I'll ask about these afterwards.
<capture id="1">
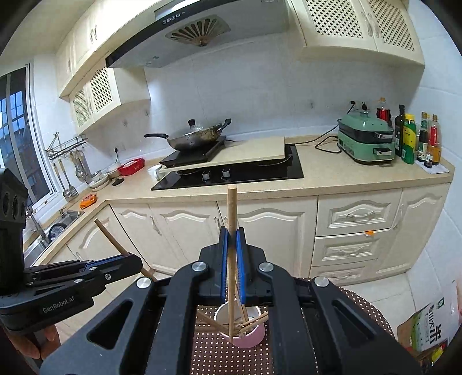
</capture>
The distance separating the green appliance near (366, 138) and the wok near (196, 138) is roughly 0.78 metres.
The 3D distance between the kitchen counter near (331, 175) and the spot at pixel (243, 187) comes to 0.36 metres.
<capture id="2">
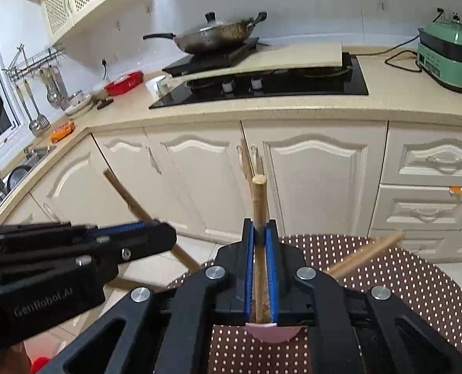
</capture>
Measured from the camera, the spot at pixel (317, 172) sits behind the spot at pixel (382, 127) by 0.18 metres.
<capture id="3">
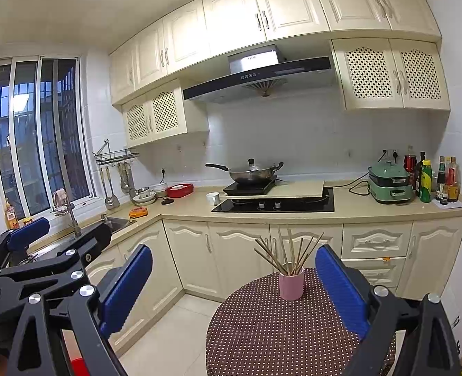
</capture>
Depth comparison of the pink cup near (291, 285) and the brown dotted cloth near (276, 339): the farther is the pink cup.
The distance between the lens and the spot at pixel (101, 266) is 1.00 metres.
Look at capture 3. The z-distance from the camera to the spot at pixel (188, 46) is 1.18 metres.
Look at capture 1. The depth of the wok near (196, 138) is 0.83 metres.
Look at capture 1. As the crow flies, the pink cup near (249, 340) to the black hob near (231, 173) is 0.68 metres.
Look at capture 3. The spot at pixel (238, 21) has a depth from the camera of 1.00 metres.
